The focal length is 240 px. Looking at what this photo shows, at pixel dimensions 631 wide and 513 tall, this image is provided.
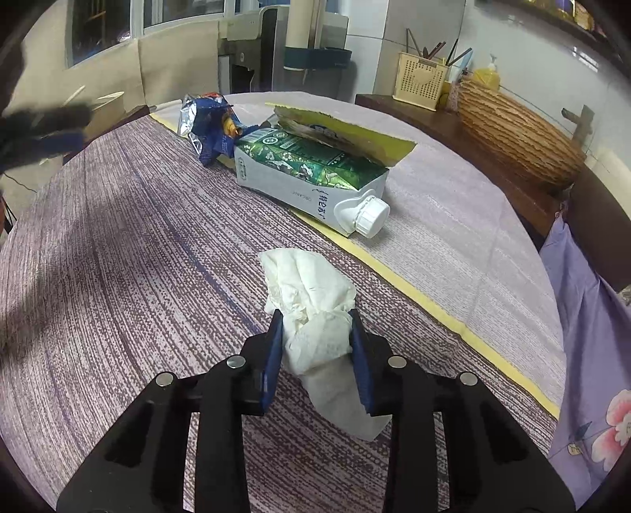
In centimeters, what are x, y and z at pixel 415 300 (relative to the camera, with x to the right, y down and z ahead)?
(6.8, 3.1, 15.5)

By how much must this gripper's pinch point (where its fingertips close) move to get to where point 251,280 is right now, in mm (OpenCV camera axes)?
(-43, -20, 23)

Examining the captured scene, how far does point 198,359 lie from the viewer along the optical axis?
0.380 ft

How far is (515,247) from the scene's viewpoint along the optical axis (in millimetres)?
202

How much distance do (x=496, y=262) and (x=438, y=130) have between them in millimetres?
378

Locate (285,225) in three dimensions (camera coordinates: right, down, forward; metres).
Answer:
(-0.024, -0.023, 0.187)

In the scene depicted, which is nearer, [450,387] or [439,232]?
[450,387]

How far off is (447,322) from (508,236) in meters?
0.158

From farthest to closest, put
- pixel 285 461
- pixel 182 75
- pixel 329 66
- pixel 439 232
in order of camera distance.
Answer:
pixel 182 75
pixel 329 66
pixel 439 232
pixel 285 461

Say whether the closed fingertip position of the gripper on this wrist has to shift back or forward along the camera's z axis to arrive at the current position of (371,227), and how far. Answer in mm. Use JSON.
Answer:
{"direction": "forward", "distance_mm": 28}

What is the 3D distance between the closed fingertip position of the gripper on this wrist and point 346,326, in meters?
0.027

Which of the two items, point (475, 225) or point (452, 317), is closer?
point (452, 317)

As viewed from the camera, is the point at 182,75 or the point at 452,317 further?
the point at 182,75

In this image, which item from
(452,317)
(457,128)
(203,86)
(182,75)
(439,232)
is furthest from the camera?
(203,86)

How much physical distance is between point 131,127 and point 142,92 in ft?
1.612

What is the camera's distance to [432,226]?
8.04 inches

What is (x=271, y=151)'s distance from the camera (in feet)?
0.554

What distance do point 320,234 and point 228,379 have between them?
13.3cm

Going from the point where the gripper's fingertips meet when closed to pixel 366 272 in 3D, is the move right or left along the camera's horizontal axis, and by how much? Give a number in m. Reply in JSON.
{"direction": "right", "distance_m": 0.033}

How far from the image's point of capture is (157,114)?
358mm

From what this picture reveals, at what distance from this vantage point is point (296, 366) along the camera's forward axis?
3.99 inches

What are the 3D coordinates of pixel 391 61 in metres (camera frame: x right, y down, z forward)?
(0.214, -0.557, 0.510)

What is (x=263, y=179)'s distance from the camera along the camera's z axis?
18.2 cm

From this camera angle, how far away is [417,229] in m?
0.199

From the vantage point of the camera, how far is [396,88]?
21.62 inches

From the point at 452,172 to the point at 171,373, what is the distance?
35.4cm

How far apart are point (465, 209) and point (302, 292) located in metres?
0.216
